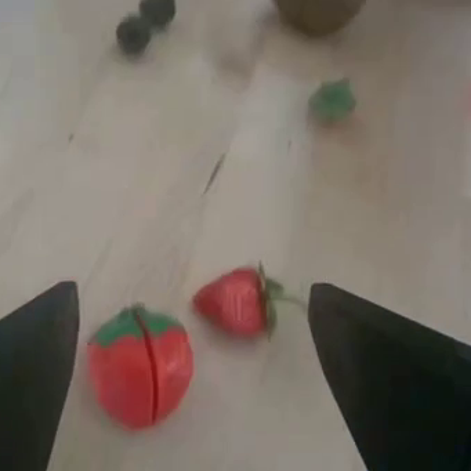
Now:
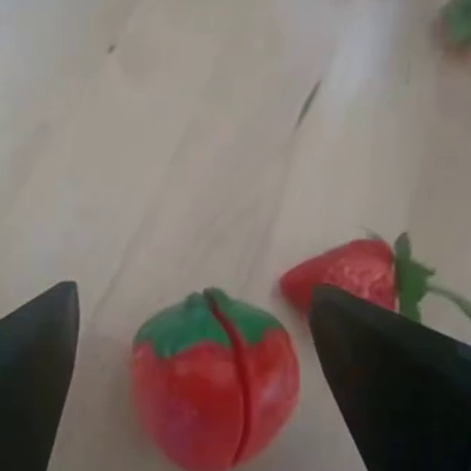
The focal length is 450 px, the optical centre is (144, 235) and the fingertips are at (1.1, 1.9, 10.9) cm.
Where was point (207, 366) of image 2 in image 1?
[129, 351]
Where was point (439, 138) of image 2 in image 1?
[310, 193]
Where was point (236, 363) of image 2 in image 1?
[147, 349]
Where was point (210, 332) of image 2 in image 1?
[131, 329]
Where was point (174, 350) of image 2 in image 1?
[112, 343]
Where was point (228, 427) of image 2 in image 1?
[142, 388]
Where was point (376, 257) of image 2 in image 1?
[246, 279]
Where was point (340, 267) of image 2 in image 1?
[224, 286]
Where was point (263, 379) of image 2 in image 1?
[165, 359]
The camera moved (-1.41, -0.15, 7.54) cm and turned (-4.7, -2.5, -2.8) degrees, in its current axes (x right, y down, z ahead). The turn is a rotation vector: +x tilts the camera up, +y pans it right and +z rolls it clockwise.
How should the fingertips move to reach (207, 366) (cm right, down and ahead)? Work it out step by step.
Same point in image 1: (129, 351)
Lens distortion: small
Without the rotation = (129, 351) rotated by (4.7, 2.5, 2.8) degrees = (144, 312)
Disparity in x = 144 − 207 = -63 px
Pixels from centre = 144 − 144 = 0 px
Depth = (focal length × move right − pixels from centre × move ahead) ÷ disparity = (450 × (-1.41) − 0 × 7.54) ÷ (-63) = (-634.5 − 0) ÷ (-63) = -634.5 ÷ (-63) = 10.1 cm
Right of the camera = (x − centre x) × depth ÷ focal length = (207 − 144) × 10.1 ÷ 450 = 1.4 cm
Down from the camera = (y − centre y) × depth ÷ focal length = (366 − 235) × 10.1 ÷ 450 = 2.9 cm
From the fingertips = (right, down, depth) − fingertips = (1.4, 2.9, 10.1) − (1.1, 1.9, 10.9) = (0.3, 1.0, -0.8) cm
If I closed now, would that point be between the fingertips? yes
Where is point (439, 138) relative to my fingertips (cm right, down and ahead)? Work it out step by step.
Same point in image 1: (310, 193)
Lens distortion: small
Without the rotation = (310, 193) rotated by (4.7, 2.5, 2.8) degrees = (337, 163)
Disparity in x = 337 − 439 = -102 px
Pixels from centre = 337 − 144 = 193 px
Depth = (focal length × move right − pixels from centre × move ahead) ÷ disparity = (450 × (-1.41) − 193 × 7.54) ÷ (-102) = (-634.5 − 1455.22) ÷ (-102) = -2089.72 ÷ (-102) = 20.5 cm
Right of the camera ≈ 13.7 cm
Down from the camera ≈ -4.5 cm
From the fingertips = (right, down, depth) − fingertips = (13.7, -4.5, 20.5) − (1.1, 1.9, 10.9) = (12.6, -6.4, 9.6) cm
If I closed now, would that point be between the fingertips? no
